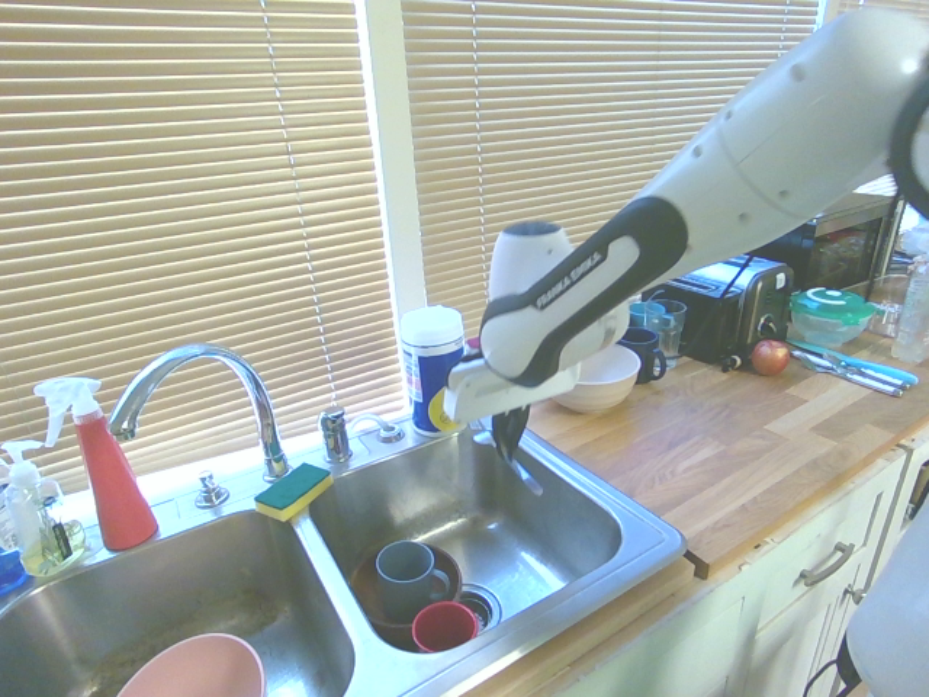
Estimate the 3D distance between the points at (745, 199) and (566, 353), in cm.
21.7
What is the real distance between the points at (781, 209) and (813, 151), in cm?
4.6
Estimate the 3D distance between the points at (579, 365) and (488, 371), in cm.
14.7
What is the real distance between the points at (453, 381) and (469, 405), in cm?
4.1
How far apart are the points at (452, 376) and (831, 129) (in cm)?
46.2
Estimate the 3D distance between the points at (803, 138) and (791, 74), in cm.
4.4
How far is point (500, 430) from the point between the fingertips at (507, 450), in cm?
4.5
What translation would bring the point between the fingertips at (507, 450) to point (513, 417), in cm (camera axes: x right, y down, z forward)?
0.5, -5.5, -4.7
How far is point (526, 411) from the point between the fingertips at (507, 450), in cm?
7.8
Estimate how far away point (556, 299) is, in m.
0.513
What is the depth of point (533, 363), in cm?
55.2
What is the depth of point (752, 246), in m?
0.448
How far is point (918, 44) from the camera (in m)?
0.333
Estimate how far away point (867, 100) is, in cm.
34.9
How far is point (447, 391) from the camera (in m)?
0.735
